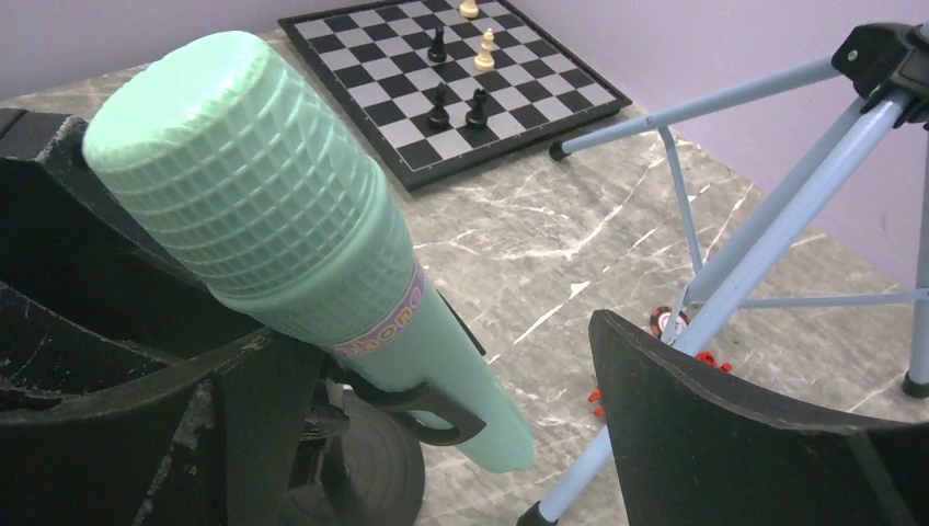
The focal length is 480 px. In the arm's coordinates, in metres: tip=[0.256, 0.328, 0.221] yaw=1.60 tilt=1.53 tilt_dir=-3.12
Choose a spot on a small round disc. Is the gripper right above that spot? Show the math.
Small round disc: at (385, 466)
Where the gripper would land: (454, 320)
Error right in the image ≈ -0.028 m
Error up in the image ≈ 0.010 m, ignoring height (the point only appears below the landing spot because of the viewpoint)
Image right, in the arm's axes = (cos(yaw), sin(yaw)) = (cos(1.60), sin(1.60)) = (-0.029, 1.000)
Image up, in the arm's axes = (-sin(yaw), cos(yaw)) = (-1.000, -0.029)
Move = error right × image right + error up × image up = -0.028 × (-0.029, 1.000) + 0.010 × (-1.000, -0.029) = (-0.009, -0.028) m
New position = tip + move = (0.256, 0.328) + (-0.009, -0.028) = (0.247, 0.300) m
Distance to move = √((-0.009)² + (-0.028)²) = 0.029 m
Lined up (within 0.02 m)? 0.029 ≥ 0.02, so no
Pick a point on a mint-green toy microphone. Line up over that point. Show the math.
Mint-green toy microphone: at (224, 153)
Where the gripper would land: (454, 320)
Error right in the image ≈ -0.043 m
Error up in the image ≈ -0.019 m, ignoring height (the point only appears above the landing spot because of the viewpoint)
Image right, in the arm's axes = (cos(yaw), sin(yaw)) = (cos(1.60), sin(1.60)) = (-0.029, 1.000)
Image up, in the arm's axes = (-sin(yaw), cos(yaw)) = (-1.000, -0.029)
Move = error right × image right + error up × image up = -0.043 × (-0.029, 1.000) + (-0.019) × (-1.000, -0.029) = (0.020, -0.042) m
New position = tip + move = (0.256, 0.328) + (0.020, -0.042) = (0.276, 0.286) m
Distance to move = √(0.020² + (-0.042)²) = 0.047 m
Lined up already (within 0.02 m)? 0.047 ≥ 0.02, so no
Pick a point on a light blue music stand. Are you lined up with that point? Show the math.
Light blue music stand: at (882, 57)
Where the gripper would land: (454, 320)
Error right in the image ≈ 0.195 m
Error up in the image ≈ 0.135 m
Image right, in the arm's axes = (cos(yaw), sin(yaw)) = (cos(1.60), sin(1.60)) = (-0.029, 1.000)
Image up, in the arm's axes = (-sin(yaw), cos(yaw)) = (-1.000, -0.029)
Move = error right × image right + error up × image up = 0.195 × (-0.029, 1.000) + 0.135 × (-1.000, -0.029) = (-0.141, 0.191) m
New position = tip + move = (0.256, 0.328) + (-0.141, 0.191) = (0.115, 0.519) m
Distance to move = √((-0.141)² + 0.191²) = 0.237 m
Lined up (within 0.02 m)? 0.237 ≥ 0.02, so no
